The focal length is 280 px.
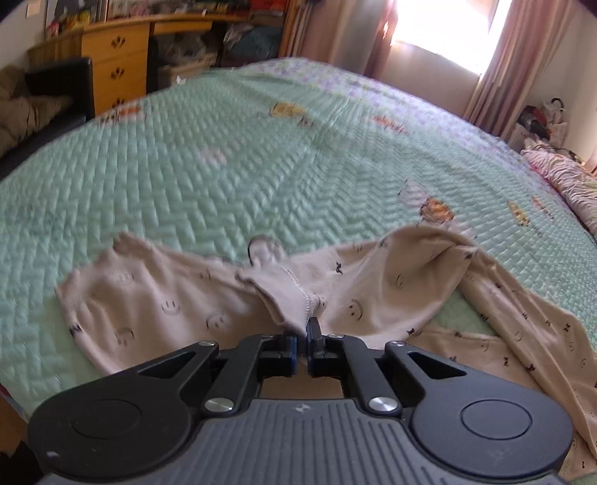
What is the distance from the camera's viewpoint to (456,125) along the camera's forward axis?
1.05 m

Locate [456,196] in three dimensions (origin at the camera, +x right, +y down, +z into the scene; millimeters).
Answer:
(283, -113, 448)

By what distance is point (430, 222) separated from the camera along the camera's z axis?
35.8 centimetres

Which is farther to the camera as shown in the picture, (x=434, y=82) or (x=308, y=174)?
(x=434, y=82)

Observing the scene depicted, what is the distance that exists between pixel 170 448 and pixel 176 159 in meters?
0.35

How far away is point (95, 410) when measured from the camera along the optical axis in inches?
1.86

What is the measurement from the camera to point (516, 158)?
3.598ft

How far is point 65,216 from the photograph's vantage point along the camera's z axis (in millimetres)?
213

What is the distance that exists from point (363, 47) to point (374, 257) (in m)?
2.27

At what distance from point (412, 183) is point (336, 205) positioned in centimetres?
18.5

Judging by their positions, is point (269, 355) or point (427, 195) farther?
point (427, 195)

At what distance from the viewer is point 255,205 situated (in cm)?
29.3

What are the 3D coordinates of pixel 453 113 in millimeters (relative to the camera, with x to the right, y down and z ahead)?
(1336, -1277, 1951)

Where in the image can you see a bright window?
[440,33]

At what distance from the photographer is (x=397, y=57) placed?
176.5cm

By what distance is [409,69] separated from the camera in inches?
71.33

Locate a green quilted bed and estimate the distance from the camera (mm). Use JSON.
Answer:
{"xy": [223, 168], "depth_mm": 331}

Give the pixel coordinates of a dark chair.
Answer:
(60, 89)

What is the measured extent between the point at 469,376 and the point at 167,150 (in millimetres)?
402

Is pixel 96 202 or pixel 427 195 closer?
pixel 96 202
